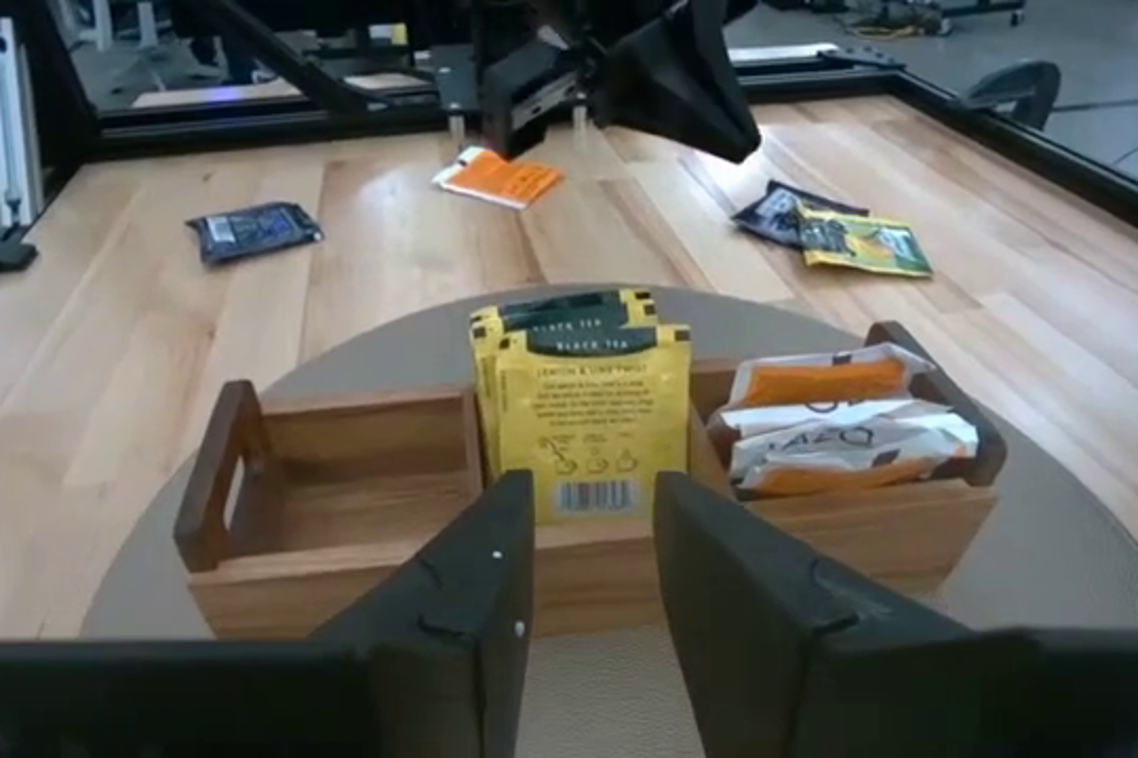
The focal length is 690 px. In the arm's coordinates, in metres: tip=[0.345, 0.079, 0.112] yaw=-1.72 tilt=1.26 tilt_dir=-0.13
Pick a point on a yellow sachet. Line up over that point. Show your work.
Yellow sachet: pixel (580, 405)
Going straight down, the gripper lands: below the image
Error right in the image ≈ 0.002 m
Error up in the image ≈ 0.102 m
Image right, in the arm's axes = (cos(yaw), sin(yaw)) = (cos(-1.72), sin(-1.72)) = (-0.149, -0.989)
Image up, in the arm's axes = (-sin(yaw), cos(yaw)) = (0.989, -0.149)
Move = error right × image right + error up × image up = 0.002 × (-0.149, -0.989) + 0.102 × (0.989, -0.149) = (0.101, -0.017) m
Target = tip + move = (0.345, 0.079) + (0.101, -0.017) = (0.446, 0.062) m
Distance to move = √(0.101² + (-0.017)²) = 0.102 m
Lined up before the move (within 0.02 m)? 0.102 ≥ 0.02, so no
